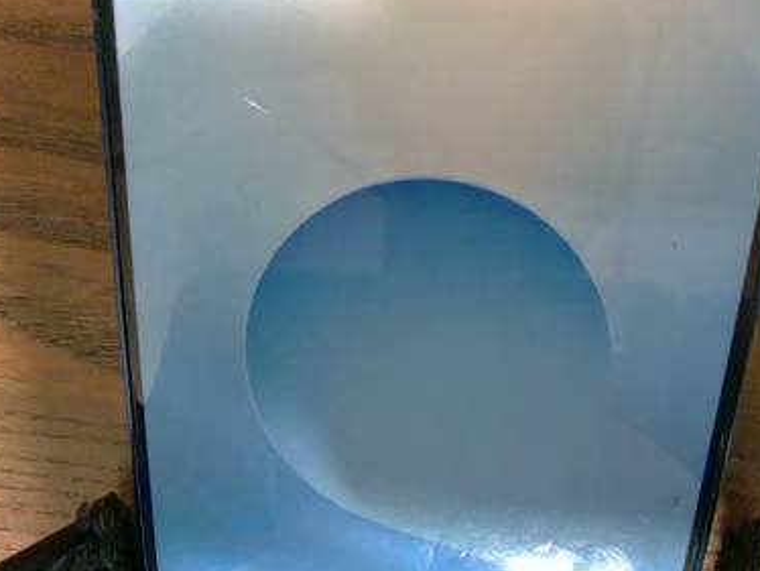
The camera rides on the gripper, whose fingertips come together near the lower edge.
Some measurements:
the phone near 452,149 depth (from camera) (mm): 73
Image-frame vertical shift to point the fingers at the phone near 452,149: up
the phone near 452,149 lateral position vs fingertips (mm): right: 3
